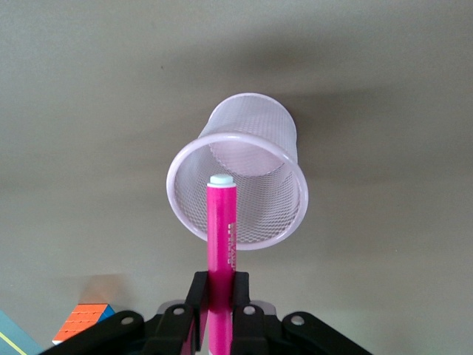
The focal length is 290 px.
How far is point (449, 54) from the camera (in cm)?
20.1
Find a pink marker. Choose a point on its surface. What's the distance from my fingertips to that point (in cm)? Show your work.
Where the fingertips would meet: at (220, 289), depth ≈ 16.4 cm
Pink marker: at (222, 188), depth ≈ 13.8 cm
Forward = object depth − fingertip depth = 13.8 − 16.4 = -2.6 cm
Right of the fingertips ≈ 0.3 cm
Down from the fingertips ≈ -5.9 cm
Distance = √(forward² + right² + down²) = √((-2.6)² + 0.3² + (-5.9)²) = 6.5 cm
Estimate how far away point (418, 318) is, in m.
0.361
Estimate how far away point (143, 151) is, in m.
0.283
